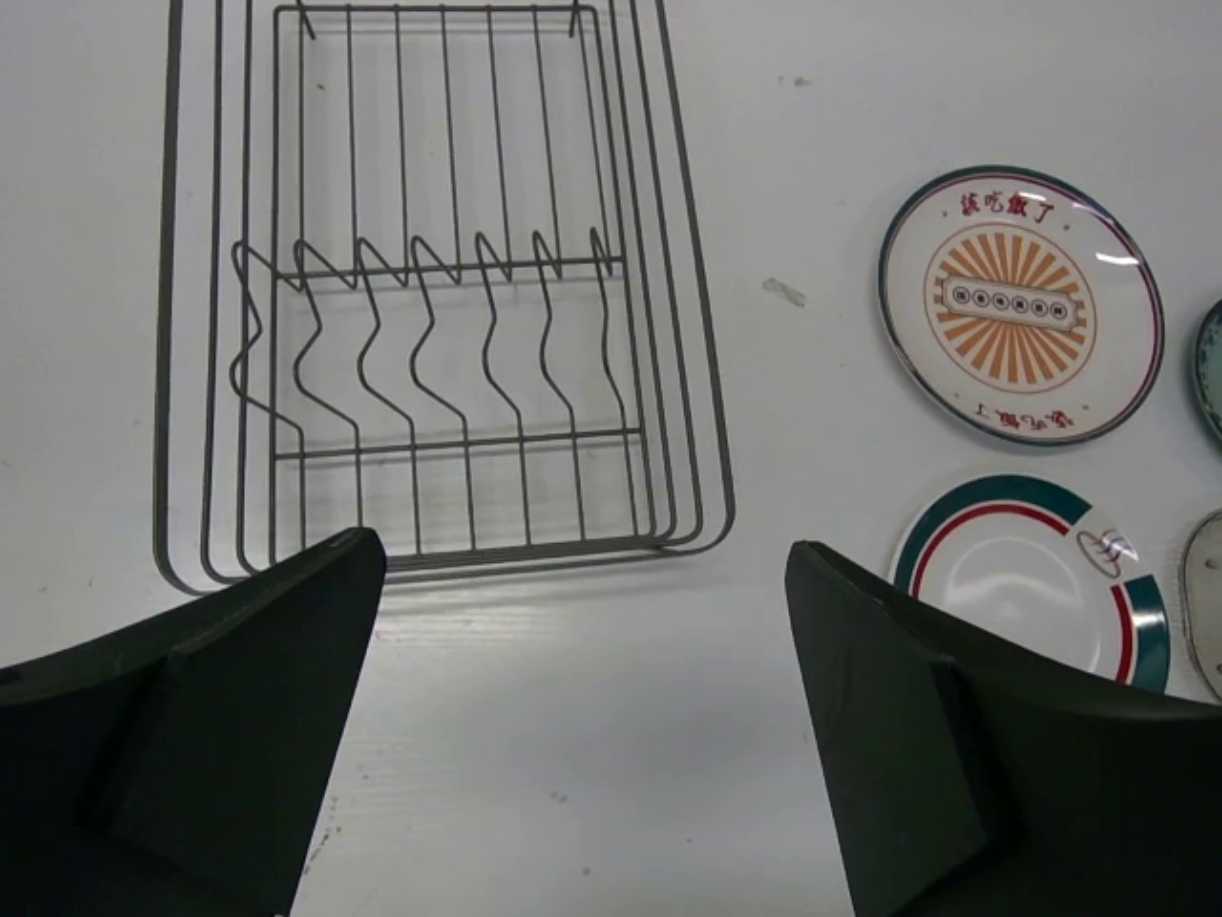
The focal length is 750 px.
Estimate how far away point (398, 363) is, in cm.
45.0
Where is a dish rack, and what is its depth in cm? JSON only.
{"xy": [434, 323], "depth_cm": 45.8}
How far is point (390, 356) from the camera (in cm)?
45.1
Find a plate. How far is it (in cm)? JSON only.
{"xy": [1020, 300], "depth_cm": 50.9}
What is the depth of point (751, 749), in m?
0.419
